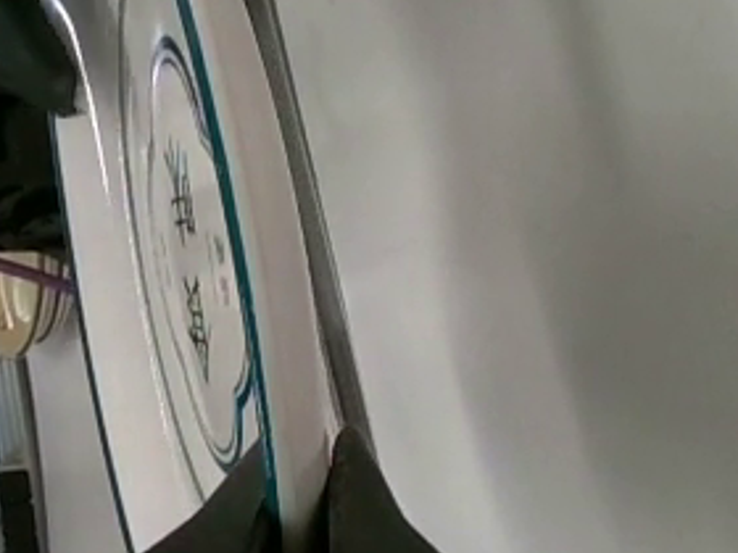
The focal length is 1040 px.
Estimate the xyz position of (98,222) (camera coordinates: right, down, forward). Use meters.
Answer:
(-0.064, -0.013, 0.246)

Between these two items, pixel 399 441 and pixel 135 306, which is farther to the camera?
pixel 399 441

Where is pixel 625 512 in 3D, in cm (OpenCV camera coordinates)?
(8.7, 8.0, 34.7)

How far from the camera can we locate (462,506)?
0.420 metres

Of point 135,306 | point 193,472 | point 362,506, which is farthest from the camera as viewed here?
point 135,306

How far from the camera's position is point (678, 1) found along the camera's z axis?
33.3 cm

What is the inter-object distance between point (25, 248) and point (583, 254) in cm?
28.8

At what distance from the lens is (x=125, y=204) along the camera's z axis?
0.747ft

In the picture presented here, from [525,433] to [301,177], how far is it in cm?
19.8

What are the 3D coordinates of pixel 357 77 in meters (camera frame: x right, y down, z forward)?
(-0.006, -0.092, 0.487)

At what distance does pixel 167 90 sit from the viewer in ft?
0.595

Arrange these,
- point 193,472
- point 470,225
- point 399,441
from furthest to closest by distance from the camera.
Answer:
point 399,441, point 470,225, point 193,472

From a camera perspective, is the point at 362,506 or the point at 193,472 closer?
the point at 362,506

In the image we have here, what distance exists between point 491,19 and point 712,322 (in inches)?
6.15

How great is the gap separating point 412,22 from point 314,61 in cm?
8.2

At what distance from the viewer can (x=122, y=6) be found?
192mm

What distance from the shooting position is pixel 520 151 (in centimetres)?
39.4

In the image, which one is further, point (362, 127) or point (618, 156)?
point (362, 127)

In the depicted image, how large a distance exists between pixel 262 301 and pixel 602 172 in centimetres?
26.9

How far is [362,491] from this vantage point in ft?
0.371

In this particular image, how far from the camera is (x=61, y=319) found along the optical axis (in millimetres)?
821

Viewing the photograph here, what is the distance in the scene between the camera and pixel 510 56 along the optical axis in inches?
15.73

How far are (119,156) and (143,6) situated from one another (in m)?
0.049
